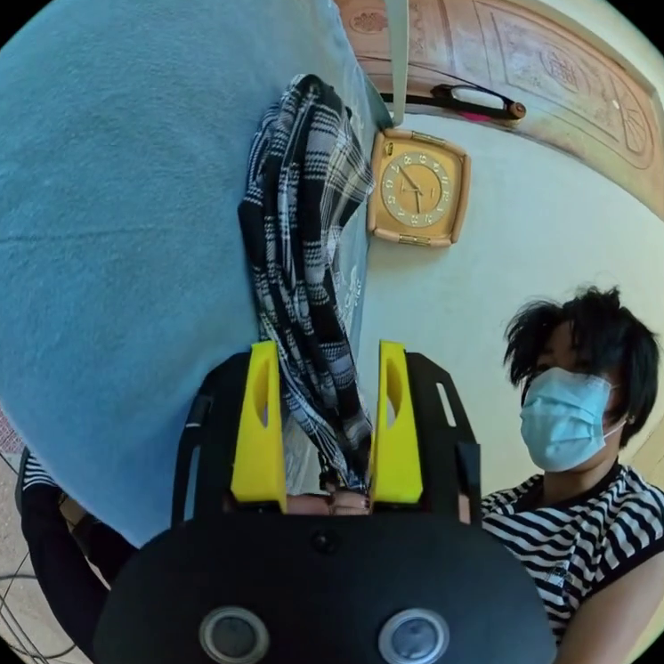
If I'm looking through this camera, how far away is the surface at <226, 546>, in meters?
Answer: Approximately 0.040 meters.
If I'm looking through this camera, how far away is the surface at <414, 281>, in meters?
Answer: Approximately 0.911 meters.
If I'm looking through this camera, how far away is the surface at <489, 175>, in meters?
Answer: Approximately 0.690 meters.
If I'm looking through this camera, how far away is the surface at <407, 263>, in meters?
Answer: Approximately 0.889 meters.
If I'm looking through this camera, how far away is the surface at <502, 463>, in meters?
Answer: Approximately 1.196 meters.
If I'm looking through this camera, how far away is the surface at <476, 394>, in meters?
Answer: Approximately 1.053 meters.
